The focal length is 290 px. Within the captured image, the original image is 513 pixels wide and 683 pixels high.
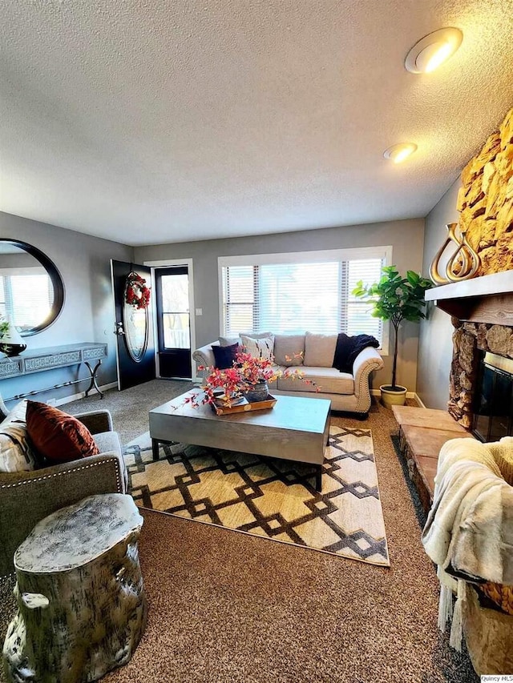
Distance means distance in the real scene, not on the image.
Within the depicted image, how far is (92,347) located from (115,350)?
895mm

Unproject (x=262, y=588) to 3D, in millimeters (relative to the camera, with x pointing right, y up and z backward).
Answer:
(29, -1192, -1379)

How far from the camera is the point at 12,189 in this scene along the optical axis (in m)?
2.77

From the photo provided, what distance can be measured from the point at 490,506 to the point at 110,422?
2.22 meters

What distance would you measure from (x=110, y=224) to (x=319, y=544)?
4.42 m

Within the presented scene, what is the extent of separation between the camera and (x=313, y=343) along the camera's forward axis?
13.6 feet

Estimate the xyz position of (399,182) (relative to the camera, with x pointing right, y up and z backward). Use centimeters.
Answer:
(137, 153, -274)

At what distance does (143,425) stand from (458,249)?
3443 millimetres

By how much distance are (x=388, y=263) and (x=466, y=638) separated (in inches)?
155

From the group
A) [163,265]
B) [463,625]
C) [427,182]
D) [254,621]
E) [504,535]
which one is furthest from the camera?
[163,265]

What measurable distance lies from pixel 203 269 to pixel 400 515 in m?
4.47

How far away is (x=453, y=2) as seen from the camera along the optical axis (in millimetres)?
1076

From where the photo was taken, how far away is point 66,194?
2.93m

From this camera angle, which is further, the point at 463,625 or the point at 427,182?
the point at 427,182

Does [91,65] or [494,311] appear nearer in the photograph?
[91,65]

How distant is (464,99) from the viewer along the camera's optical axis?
1.61 meters

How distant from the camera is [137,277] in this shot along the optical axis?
5.05 m

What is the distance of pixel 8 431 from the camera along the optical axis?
1.40 meters

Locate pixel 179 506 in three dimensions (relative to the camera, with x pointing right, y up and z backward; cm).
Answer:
(-53, -113, -196)

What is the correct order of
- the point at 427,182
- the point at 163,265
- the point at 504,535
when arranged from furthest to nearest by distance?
the point at 163,265, the point at 427,182, the point at 504,535

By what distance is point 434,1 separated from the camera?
1071 millimetres

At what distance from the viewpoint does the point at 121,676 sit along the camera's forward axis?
1.05m

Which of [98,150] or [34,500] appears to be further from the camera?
[98,150]
